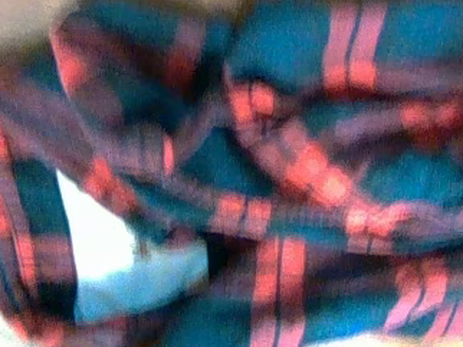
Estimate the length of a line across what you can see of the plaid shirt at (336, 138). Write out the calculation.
Actual size: about 18.5 cm
Opposite edges: (331, 4), (345, 336)
Size in pixels = sqrt((345 - 331)^2 + (336 - 4)^2) = 332 px
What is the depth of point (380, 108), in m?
0.231
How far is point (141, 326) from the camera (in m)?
0.276
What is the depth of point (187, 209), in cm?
22.2
